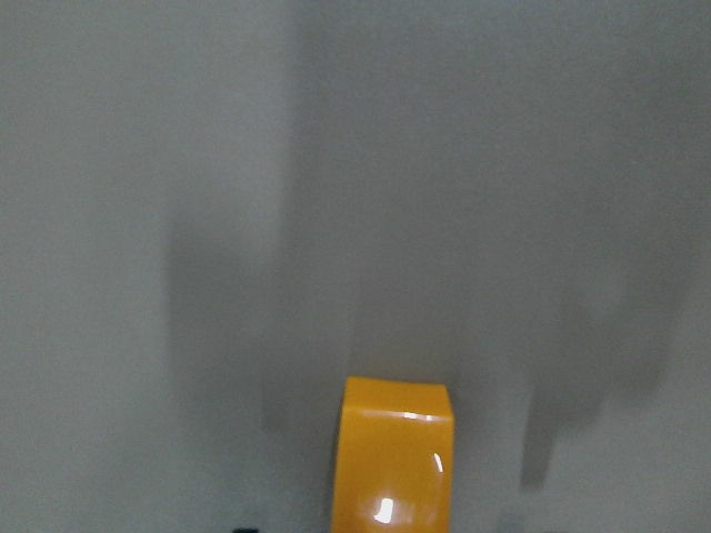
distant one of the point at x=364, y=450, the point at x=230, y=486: The point at x=230, y=486
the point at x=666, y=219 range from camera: 6 in
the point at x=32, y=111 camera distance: 6 in
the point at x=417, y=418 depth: 5 in
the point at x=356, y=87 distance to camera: 6 in
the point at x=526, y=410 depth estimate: 6 in
